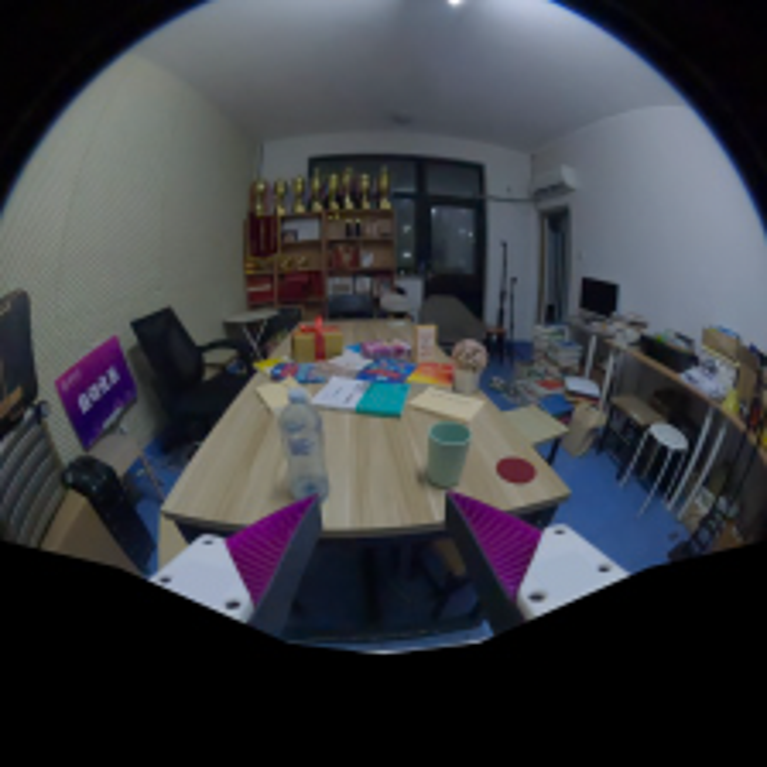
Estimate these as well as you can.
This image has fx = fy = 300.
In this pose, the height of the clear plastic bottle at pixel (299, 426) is 0.20 m.
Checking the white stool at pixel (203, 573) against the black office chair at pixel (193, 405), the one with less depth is the white stool.
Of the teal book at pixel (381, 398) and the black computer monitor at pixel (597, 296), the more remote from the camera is the black computer monitor.
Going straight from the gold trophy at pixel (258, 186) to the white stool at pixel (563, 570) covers 4.09 m.
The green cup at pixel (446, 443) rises 0.11 m from the tabletop.
